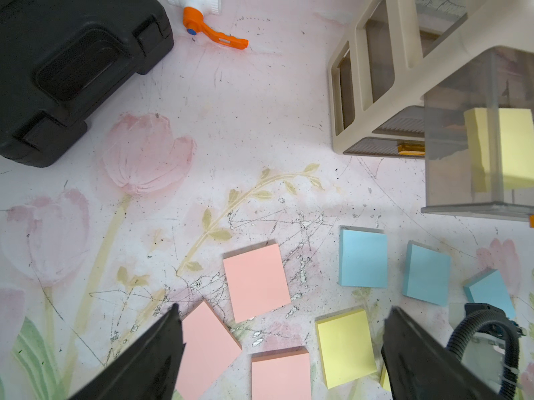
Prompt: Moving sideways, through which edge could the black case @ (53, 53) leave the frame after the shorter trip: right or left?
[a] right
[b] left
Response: b

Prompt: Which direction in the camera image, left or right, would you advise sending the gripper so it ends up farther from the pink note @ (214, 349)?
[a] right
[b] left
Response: a

